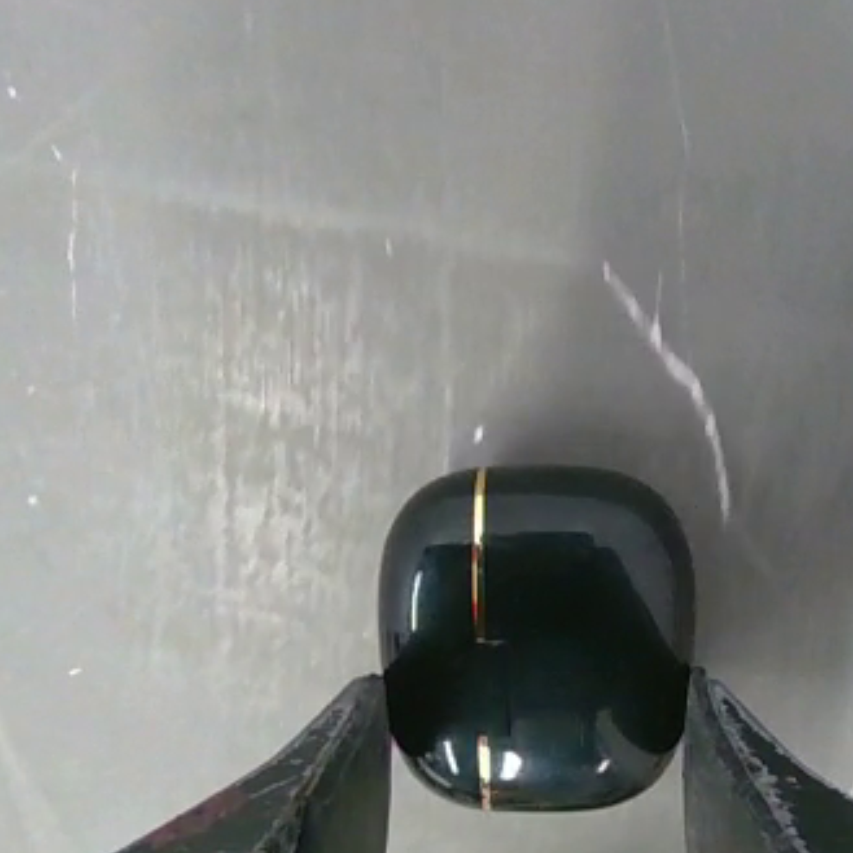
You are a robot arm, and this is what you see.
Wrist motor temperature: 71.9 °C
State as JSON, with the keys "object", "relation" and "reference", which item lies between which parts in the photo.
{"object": "glossy black rounded item", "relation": "between", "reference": "gripper fingers"}
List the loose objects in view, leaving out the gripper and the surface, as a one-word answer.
Case
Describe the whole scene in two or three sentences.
A glossy black, rounded case-like object with a thin gold line sits between two dark, worn gripper fingers. Behind it is a plain grey surface marked with scratches, scuffs and small white specks.
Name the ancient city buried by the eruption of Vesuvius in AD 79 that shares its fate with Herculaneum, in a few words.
Pompeii
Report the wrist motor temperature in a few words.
71.9 °C
